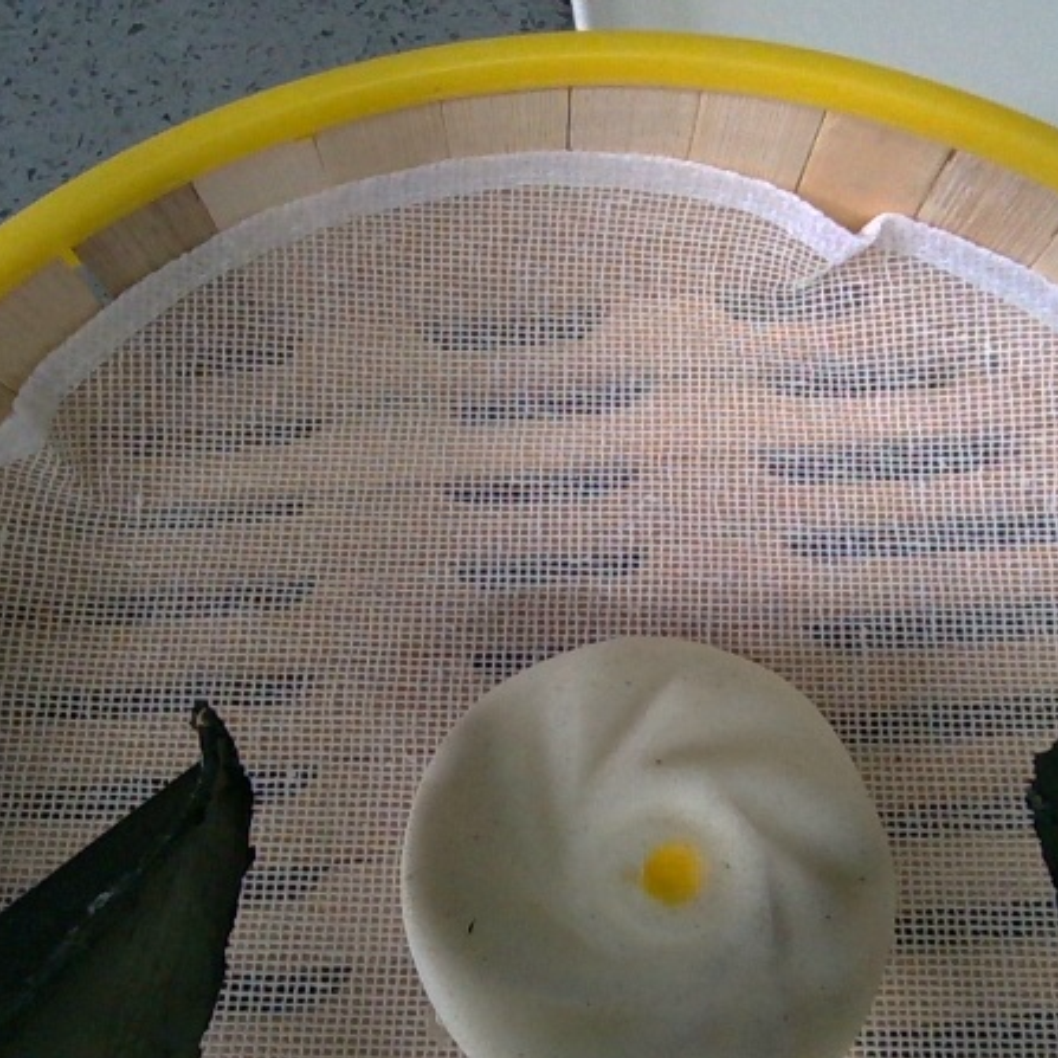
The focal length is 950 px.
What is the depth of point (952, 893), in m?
0.124
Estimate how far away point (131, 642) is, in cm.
13.2
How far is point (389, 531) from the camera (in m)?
0.138
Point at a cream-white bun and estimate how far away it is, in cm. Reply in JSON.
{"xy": [652, 886], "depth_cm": 9.0}
